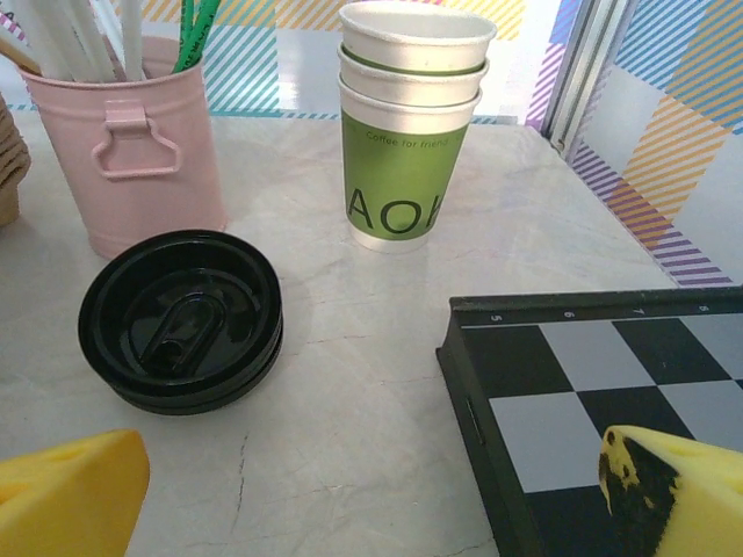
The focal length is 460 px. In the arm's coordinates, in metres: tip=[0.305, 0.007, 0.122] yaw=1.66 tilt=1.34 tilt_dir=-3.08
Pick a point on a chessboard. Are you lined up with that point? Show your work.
Chessboard: at (604, 395)
Spot straight below the gripper: below the image
Offset right in the image ≈ 0.108 m
Offset up in the image ≈ 0.071 m
Image right, in the arm's axes = (cos(yaw), sin(yaw)) = (cos(1.66), sin(1.66)) = (-0.089, 0.996)
Image up, in the arm's axes = (-sin(yaw), cos(yaw)) = (-0.996, -0.089)
Move = offset right × image right + offset up × image up = 0.108 × (-0.089, 0.996) + 0.071 × (-0.996, -0.089) = (-0.080, 0.101) m
Goal = tip + move = (0.305, 0.007) + (-0.080, 0.101) = (0.225, 0.108) m
Length of the move = √((-0.080)² + 0.101²) = 0.129 m
Lined up (within 0.02 m)? 0.129 ≥ 0.02, so no
